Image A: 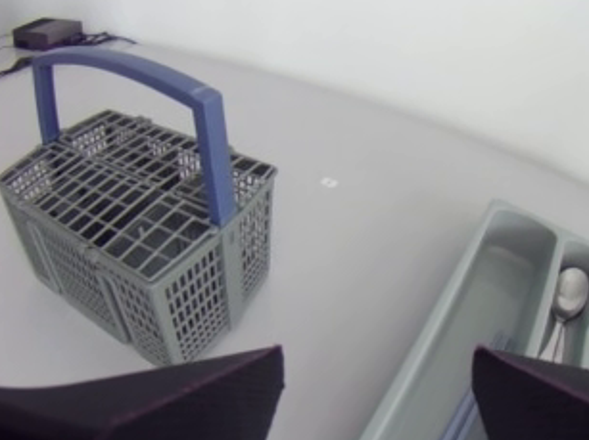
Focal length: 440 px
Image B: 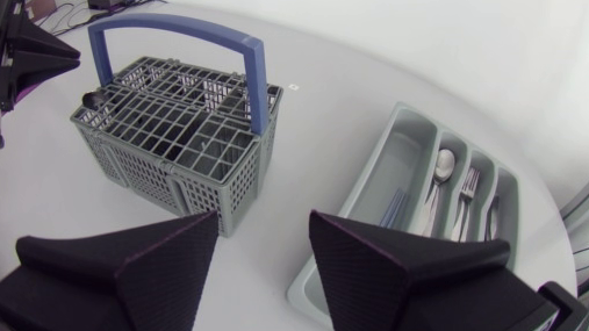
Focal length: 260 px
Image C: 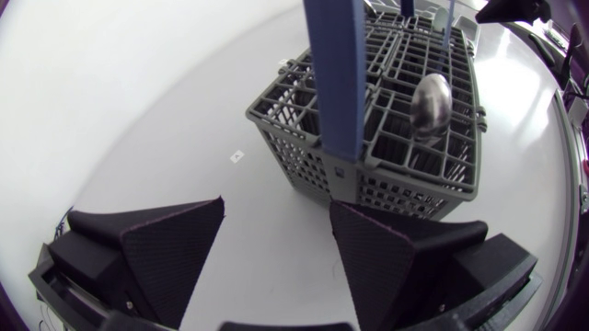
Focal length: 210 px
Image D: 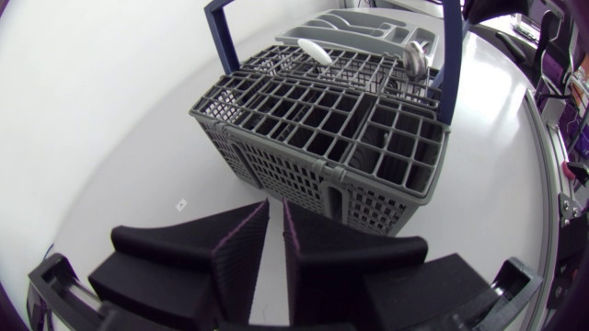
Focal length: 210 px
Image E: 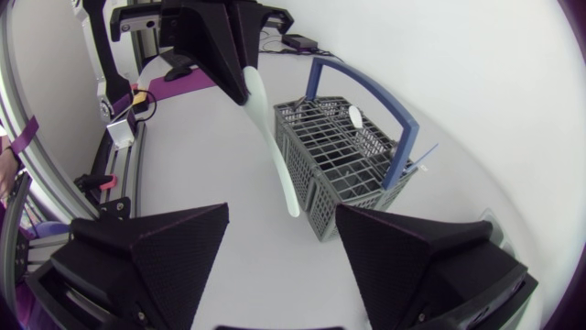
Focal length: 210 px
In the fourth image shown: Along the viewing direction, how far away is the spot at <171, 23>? 46.3 centimetres
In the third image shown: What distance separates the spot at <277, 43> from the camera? 46.9 centimetres
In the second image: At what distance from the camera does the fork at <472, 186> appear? 38.7 centimetres
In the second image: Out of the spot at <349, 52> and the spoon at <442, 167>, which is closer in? the spoon at <442, 167>
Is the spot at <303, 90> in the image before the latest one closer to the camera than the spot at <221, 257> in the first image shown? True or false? true
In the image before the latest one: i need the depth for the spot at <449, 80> 9.0 centimetres
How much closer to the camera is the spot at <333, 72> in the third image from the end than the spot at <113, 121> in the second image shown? 15.0 centimetres
